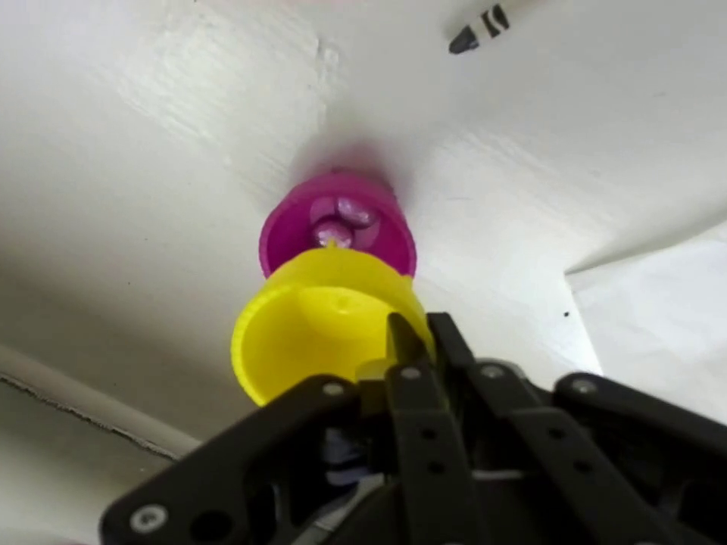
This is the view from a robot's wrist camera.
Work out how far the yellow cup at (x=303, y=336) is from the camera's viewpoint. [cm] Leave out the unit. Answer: 17.7
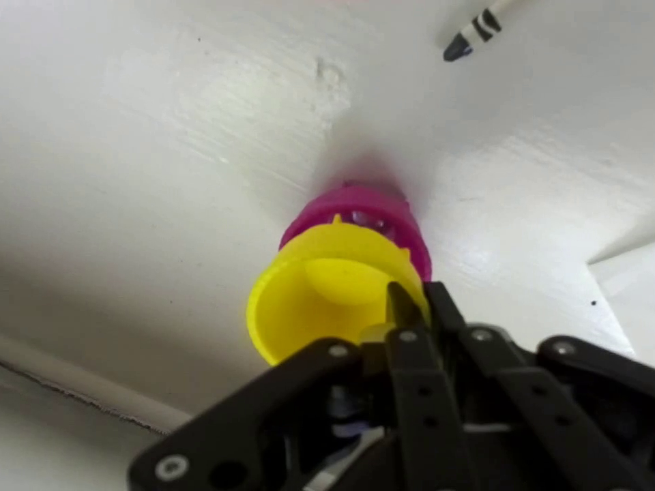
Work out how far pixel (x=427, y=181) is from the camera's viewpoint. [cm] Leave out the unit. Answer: 19.7
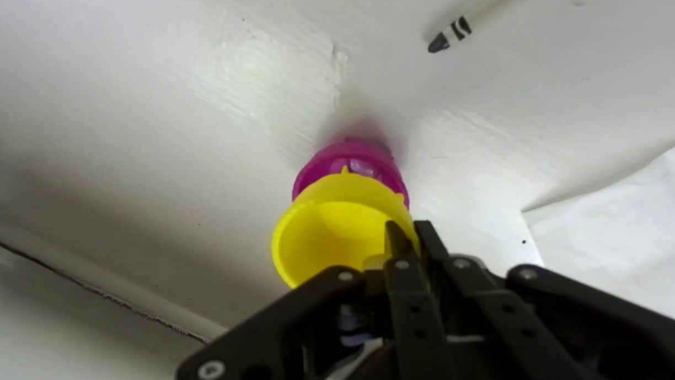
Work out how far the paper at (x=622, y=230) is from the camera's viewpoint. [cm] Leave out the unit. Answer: 21.8
